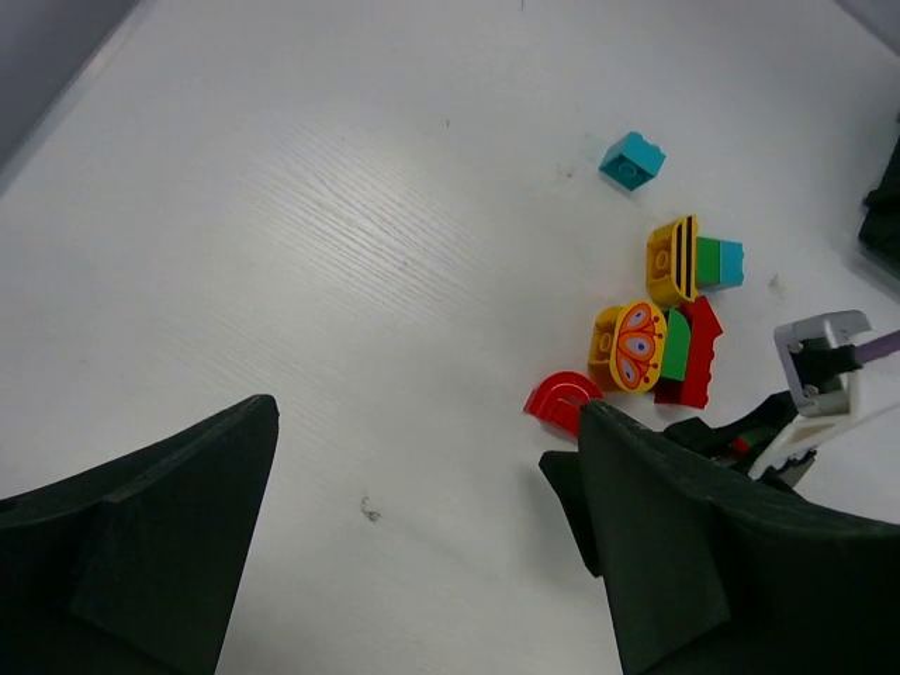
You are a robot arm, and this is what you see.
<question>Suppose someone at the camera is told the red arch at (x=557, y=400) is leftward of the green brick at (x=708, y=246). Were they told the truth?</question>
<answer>yes</answer>
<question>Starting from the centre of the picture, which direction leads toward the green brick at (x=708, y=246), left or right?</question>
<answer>right</answer>
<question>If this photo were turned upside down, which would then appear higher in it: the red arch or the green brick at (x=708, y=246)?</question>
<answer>the red arch</answer>
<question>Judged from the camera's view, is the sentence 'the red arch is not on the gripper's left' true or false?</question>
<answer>true</answer>
